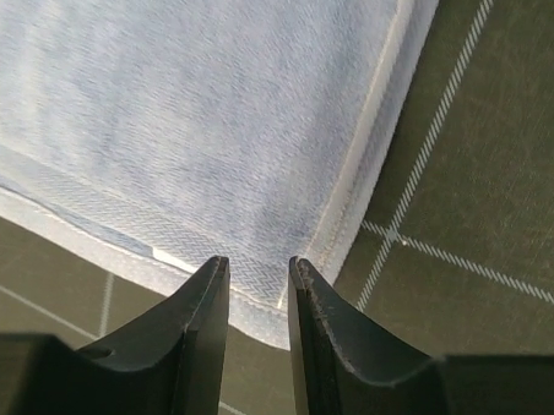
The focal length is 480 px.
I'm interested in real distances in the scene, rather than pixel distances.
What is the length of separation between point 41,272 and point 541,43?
23.1 cm

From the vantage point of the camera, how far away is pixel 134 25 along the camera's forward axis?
179mm

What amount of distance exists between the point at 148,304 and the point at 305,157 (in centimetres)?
10.4

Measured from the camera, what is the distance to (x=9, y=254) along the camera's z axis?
24.0 centimetres

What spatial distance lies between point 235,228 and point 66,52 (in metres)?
0.100

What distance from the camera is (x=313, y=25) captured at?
0.513 ft

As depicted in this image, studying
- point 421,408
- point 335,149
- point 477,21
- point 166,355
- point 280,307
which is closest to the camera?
point 421,408

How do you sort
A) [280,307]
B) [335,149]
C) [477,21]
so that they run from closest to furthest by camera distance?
[477,21], [335,149], [280,307]

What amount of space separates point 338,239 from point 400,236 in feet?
0.070

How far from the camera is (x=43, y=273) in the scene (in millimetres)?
235

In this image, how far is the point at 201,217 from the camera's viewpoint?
19.2 cm

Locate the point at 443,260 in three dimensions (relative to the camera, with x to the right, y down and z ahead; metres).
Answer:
(0.057, 0.018, 0.165)

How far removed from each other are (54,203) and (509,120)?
0.189 metres

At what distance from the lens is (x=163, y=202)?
197 mm

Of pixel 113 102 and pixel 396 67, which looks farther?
pixel 113 102

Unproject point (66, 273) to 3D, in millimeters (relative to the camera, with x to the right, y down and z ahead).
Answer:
(-102, 32, 230)

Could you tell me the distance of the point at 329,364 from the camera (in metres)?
0.073

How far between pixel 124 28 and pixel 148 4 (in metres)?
0.014

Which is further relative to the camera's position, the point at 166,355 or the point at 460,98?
the point at 460,98

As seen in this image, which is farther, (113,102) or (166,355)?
(113,102)

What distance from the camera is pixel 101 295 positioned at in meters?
0.226

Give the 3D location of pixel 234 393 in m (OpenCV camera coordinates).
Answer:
(-0.019, 0.084, 0.215)

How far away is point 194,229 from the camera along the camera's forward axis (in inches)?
7.68
